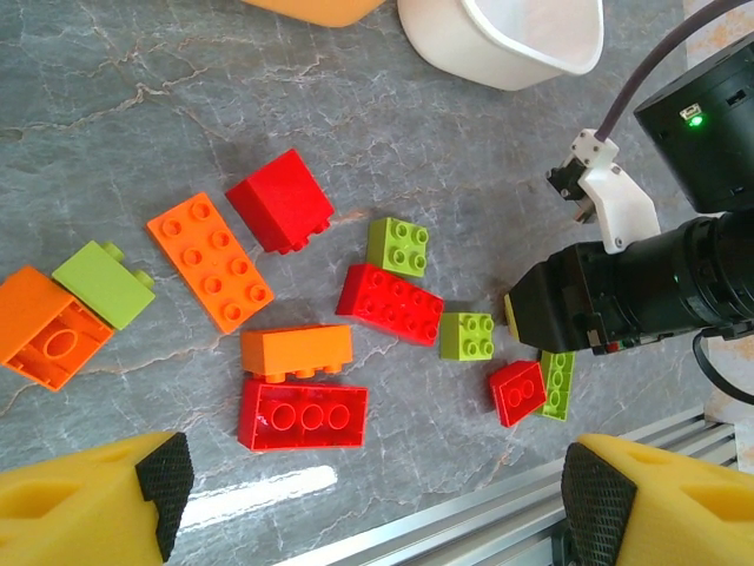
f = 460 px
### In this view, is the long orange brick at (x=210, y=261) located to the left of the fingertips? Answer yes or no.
yes

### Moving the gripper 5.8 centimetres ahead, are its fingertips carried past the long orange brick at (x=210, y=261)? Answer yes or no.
no

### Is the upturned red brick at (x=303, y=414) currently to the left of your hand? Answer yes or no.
yes

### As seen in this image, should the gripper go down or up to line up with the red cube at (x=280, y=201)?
up

